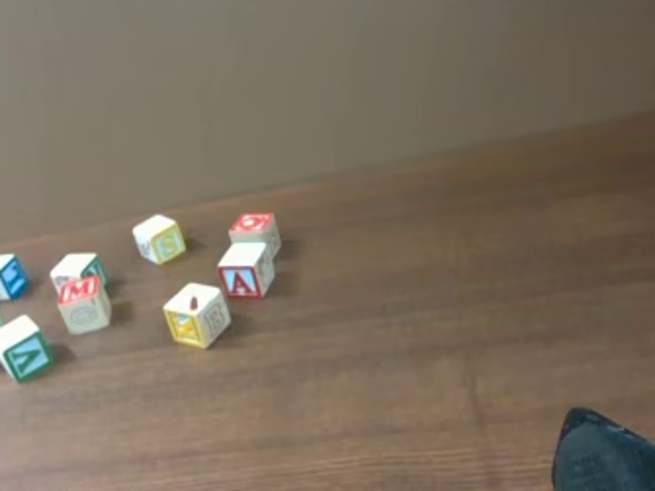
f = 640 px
Determine the left-right offset of the football-marked cube at pixel [24, 353] from the fingertips. In cm, please.
=> 16.0 to the left
The ball-marked cube at pixel [245, 267] sideways from the fingers: how far (cm)?
=> 0.6 to the left
Question for the scene: gripper goes 45 cm ahead in its facing direction — is the ball-marked cube at pixel [245, 267] still beyond it?
=> No
Going 54 cm along the direction the fingers point: short of the football-marked cube at pixel [24, 353] still?
=> No
